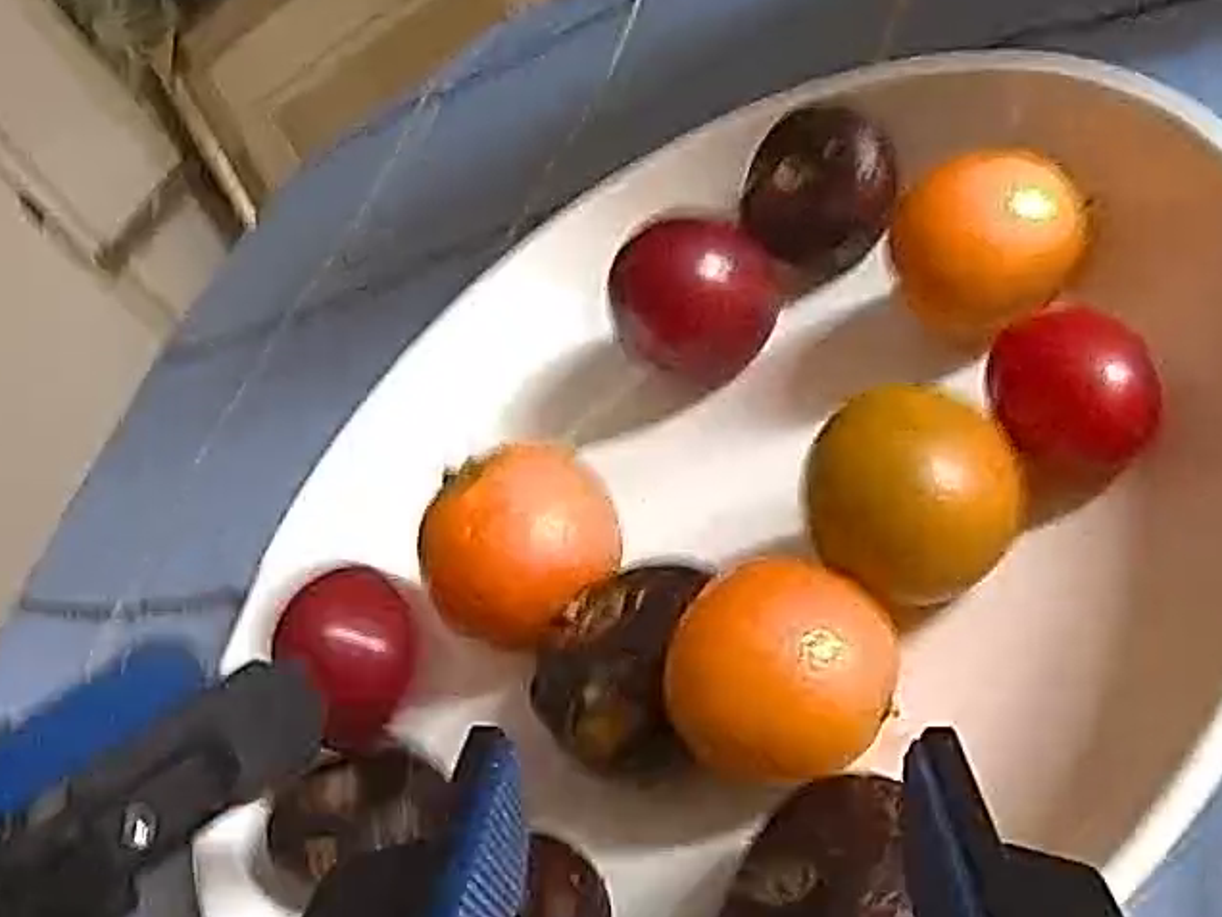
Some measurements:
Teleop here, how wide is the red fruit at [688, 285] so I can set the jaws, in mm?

40 millimeters

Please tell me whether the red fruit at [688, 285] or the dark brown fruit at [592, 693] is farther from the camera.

the red fruit

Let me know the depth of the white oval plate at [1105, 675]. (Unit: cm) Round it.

18 centimeters

